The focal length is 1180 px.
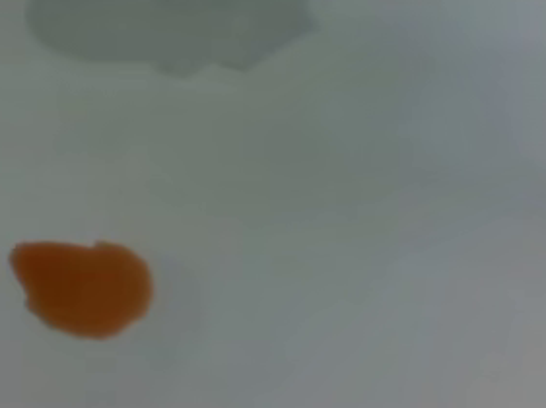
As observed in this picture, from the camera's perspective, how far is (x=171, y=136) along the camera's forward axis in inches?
18.30

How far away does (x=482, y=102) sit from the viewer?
0.51 m

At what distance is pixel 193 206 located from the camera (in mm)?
441

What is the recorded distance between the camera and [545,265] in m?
0.45

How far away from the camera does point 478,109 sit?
0.50 metres

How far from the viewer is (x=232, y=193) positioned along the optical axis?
449 mm

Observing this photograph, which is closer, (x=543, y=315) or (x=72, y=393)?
(x=72, y=393)

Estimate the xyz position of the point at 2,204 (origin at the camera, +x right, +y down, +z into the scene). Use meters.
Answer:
(-0.099, 0.001, 0.428)

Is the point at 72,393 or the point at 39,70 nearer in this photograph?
the point at 72,393

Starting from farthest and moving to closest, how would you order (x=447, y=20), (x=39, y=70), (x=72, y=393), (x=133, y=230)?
(x=447, y=20) > (x=39, y=70) > (x=133, y=230) > (x=72, y=393)

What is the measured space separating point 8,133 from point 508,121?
0.20m

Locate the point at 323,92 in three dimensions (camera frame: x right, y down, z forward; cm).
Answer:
(2.1, -4.7, 49.6)

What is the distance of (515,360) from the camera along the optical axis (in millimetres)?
417

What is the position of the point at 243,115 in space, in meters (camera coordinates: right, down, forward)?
(-0.012, -0.036, 0.480)

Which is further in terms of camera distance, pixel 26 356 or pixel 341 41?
pixel 341 41

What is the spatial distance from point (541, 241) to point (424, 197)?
0.04 metres

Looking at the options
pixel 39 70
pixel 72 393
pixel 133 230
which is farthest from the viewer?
pixel 39 70

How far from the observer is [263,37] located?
0.52 metres

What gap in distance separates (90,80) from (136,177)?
58mm

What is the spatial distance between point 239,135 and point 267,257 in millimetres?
63

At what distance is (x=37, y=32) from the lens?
496 mm

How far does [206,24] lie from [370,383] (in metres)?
0.19

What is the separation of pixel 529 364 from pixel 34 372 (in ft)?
0.54
